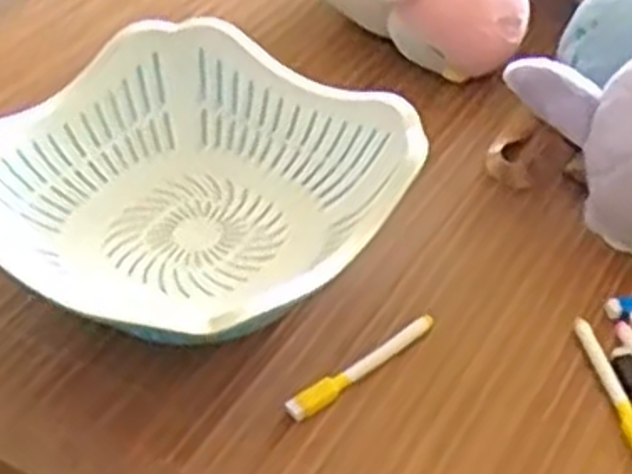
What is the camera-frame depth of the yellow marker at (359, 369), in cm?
64.9
